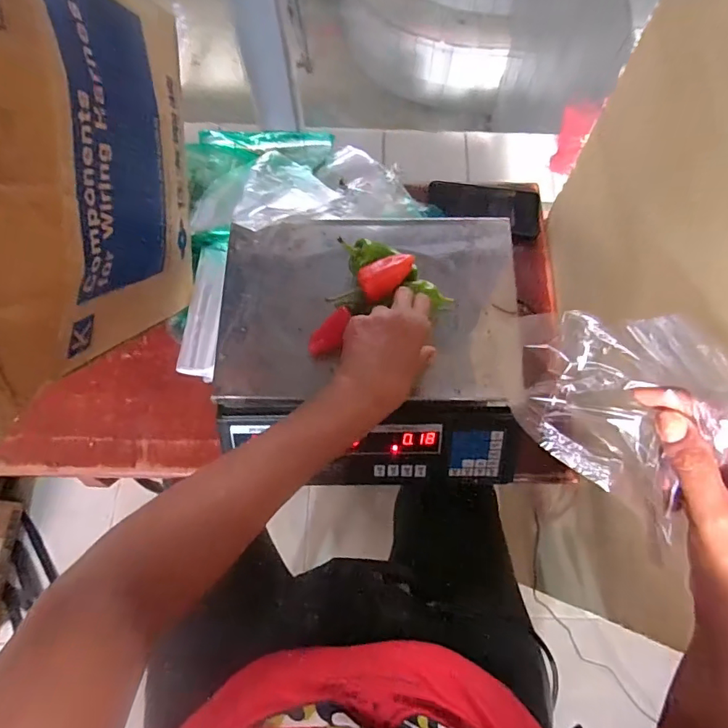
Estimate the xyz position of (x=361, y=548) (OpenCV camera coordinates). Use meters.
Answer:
(-0.006, 0.383, 0.986)

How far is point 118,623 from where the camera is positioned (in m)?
0.26

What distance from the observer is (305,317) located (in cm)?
54.1

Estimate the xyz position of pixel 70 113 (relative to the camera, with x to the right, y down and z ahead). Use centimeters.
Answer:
(-20.8, -17.7, 33.8)

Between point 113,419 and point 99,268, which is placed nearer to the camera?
point 99,268

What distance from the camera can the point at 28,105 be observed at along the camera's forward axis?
0.31 metres

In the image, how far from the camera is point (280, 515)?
1032mm

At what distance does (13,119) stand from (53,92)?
35mm

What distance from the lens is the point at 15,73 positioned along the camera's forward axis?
0.972 feet

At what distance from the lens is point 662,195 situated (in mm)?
419

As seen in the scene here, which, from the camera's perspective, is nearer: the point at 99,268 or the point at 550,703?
the point at 99,268

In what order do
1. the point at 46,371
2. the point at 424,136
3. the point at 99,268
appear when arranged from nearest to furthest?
the point at 46,371, the point at 99,268, the point at 424,136

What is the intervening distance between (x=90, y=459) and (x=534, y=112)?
93.15 inches

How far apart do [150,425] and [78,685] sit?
408mm

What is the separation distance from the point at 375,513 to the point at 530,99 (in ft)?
7.07

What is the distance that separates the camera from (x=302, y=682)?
1.081 ft

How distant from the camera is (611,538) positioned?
1.702ft

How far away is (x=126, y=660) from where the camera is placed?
0.26 meters

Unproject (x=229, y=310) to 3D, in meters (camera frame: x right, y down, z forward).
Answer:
(-0.155, -0.061, 0.546)

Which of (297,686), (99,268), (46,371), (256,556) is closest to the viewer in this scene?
(297,686)

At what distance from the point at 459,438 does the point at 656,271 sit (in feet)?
0.84

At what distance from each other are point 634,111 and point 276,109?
0.42 meters

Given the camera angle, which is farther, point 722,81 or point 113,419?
point 113,419
